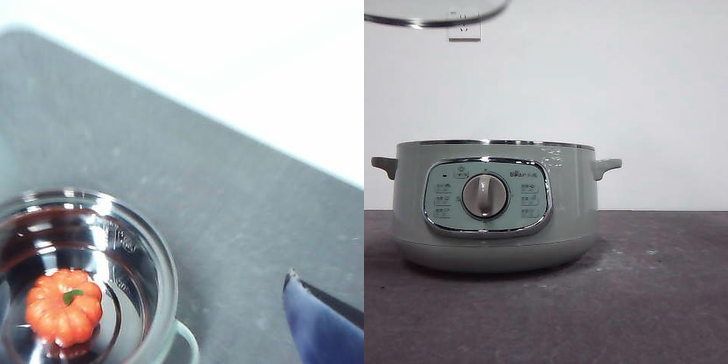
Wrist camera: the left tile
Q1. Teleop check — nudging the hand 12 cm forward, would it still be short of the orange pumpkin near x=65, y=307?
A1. yep

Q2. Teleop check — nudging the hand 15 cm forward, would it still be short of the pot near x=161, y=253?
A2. yep

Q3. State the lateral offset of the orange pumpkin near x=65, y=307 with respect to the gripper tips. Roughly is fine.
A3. Looks like 8 cm left.

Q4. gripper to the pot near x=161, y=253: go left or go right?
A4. Pretty sure it's right.

